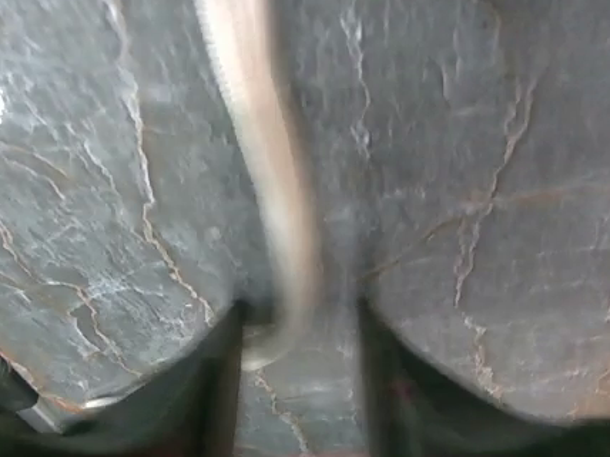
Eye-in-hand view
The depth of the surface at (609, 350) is 16.2 cm.
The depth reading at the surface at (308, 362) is 17.0 cm.
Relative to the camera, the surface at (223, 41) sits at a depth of 9.2 cm.
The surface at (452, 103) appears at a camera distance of 10.0 cm.
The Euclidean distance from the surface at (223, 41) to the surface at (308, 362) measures 10.7 cm.
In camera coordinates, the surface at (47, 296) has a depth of 14.8 cm.
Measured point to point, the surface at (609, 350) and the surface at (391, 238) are 8.5 cm apart.
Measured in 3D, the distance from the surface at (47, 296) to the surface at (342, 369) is 8.8 cm.
